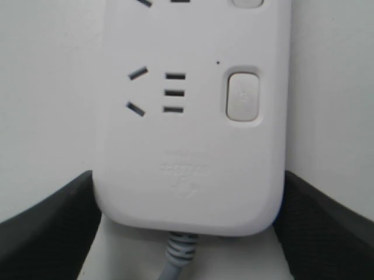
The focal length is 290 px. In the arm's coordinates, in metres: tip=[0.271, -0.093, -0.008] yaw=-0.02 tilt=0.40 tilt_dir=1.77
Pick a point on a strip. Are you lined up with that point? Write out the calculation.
Strip: at (187, 146)
Where the gripper would land: (190, 203)
Error right in the image ≈ 0.000 m
Error up in the image ≈ 0.025 m
Image right, in the arm's axes = (cos(yaw), sin(yaw)) = (cos(-0.02), sin(-0.02)) = (1.000, -0.020)
Image up, in the arm's axes = (-sin(yaw), cos(yaw)) = (0.020, 1.000)
Move = error right × image right + error up × image up = 0.000 × (1.000, -0.020) + 0.025 × (0.020, 1.000) = (0.001, 0.025) m
New position = tip + move = (0.271, -0.093) + (0.001, 0.025) = (0.272, -0.068) m
Length of the move = √(0.001² + 0.025²) = 0.025 m
Lined up (within 0.02 m)? 0.025 ≥ 0.02, so no
